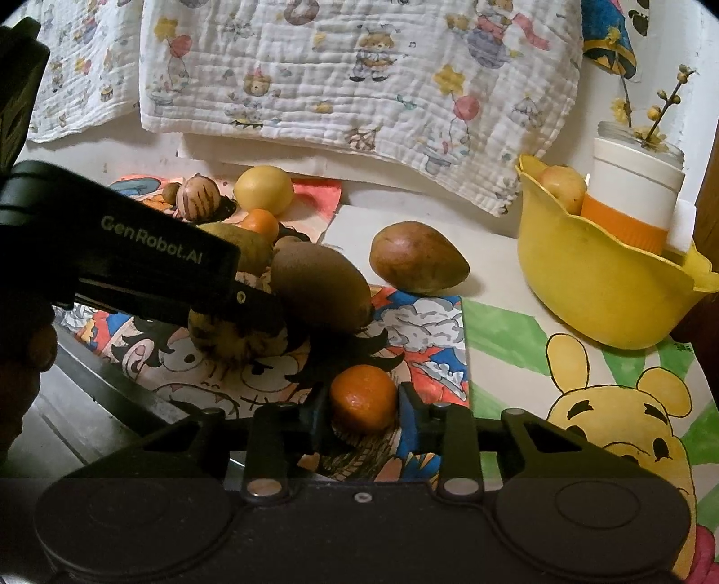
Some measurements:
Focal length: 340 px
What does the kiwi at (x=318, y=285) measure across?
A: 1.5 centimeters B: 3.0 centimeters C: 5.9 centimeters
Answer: C: 5.9 centimeters
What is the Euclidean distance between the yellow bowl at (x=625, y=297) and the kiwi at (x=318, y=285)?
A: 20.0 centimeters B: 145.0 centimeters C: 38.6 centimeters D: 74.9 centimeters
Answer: A: 20.0 centimeters
